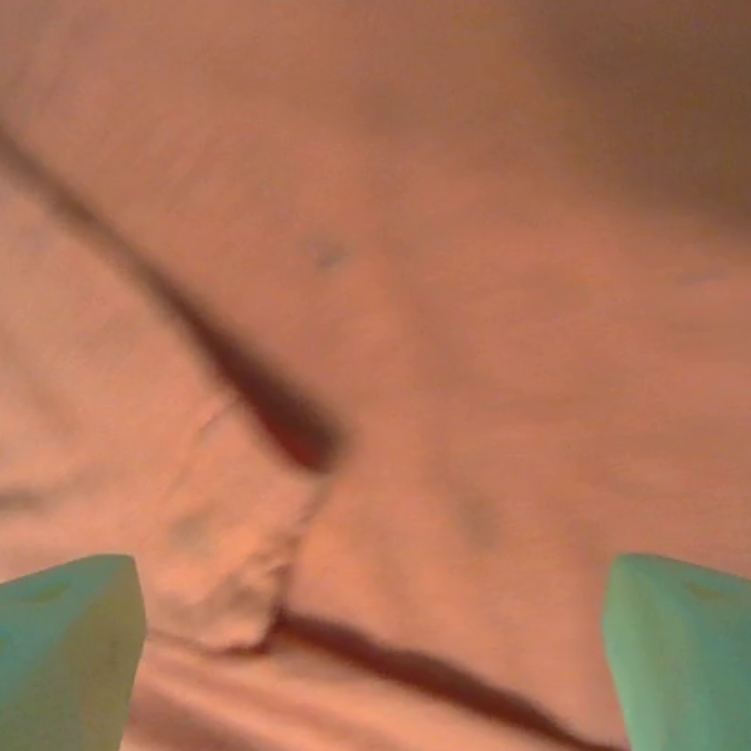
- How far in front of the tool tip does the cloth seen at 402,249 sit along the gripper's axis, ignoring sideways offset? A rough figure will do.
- 4 inches
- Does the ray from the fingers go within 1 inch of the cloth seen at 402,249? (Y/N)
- Y
